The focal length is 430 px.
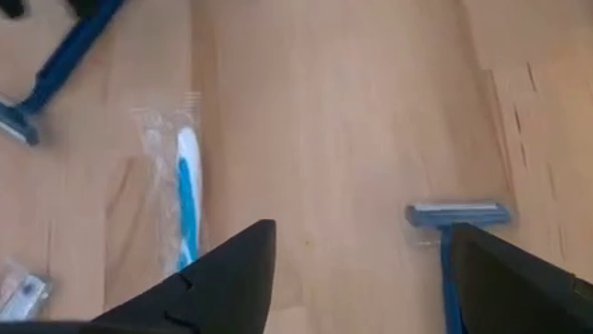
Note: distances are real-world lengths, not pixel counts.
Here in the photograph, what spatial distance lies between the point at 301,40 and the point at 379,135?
0.208 ft

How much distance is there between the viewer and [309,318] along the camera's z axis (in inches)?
7.09

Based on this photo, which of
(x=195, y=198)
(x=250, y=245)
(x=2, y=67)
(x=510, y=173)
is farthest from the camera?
(x=2, y=67)

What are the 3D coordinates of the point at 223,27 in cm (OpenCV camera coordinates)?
(-3.7, -7.2, 22.6)

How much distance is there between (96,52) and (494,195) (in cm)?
21.3

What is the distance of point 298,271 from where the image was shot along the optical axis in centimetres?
18.6

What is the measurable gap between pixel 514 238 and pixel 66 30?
0.253m

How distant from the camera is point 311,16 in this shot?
217 millimetres

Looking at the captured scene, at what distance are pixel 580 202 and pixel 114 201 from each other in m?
0.208

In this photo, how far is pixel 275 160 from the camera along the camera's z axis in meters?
0.201

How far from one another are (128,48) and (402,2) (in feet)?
0.474

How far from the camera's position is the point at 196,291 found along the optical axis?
7.0 centimetres

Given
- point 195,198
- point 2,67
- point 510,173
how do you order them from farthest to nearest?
point 2,67, point 195,198, point 510,173

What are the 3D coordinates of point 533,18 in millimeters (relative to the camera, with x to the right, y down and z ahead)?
(110, -69, 191)

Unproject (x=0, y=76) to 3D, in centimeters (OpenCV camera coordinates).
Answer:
(-16.2, -5.0, 25.0)

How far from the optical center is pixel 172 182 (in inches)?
8.26

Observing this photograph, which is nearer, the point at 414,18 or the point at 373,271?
the point at 373,271

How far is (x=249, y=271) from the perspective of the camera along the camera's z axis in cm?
8.3

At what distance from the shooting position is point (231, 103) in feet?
0.702

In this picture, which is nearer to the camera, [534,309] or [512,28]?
[534,309]

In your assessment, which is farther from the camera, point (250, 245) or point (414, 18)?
point (414, 18)

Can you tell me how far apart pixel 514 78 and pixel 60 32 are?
0.239m

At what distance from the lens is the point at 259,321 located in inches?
3.64
